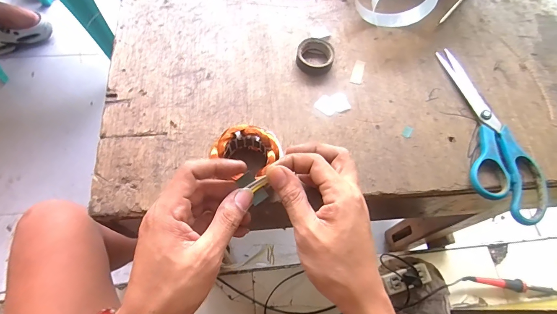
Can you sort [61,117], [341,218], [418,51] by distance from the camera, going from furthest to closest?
[61,117], [418,51], [341,218]

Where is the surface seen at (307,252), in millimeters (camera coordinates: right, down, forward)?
(23, 75, 250)

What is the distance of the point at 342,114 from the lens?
38.2cm

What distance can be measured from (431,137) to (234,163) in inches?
9.61

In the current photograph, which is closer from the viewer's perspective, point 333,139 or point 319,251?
point 319,251

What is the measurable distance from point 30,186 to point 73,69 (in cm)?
45.3

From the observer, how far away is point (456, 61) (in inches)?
16.80

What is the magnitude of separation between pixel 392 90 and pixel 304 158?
0.20 metres

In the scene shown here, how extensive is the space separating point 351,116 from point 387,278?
0.53 metres

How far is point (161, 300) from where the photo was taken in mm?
222

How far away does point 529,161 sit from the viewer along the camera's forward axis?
361 millimetres

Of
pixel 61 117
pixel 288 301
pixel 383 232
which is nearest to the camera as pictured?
pixel 288 301

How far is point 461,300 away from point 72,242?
835 millimetres

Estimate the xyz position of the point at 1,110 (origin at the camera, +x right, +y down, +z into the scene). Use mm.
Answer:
(-970, -164, 1110)

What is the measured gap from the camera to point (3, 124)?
109.1 cm

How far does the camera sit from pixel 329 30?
1.436 ft

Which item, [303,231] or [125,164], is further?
[125,164]

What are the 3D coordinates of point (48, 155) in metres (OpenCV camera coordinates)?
(-0.768, -0.003, 1.056)

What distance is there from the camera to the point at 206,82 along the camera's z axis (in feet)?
1.29

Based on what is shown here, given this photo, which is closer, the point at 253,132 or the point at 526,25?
the point at 253,132

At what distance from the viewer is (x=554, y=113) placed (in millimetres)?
399

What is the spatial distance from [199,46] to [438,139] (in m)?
0.32

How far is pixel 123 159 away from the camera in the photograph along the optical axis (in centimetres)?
34.5
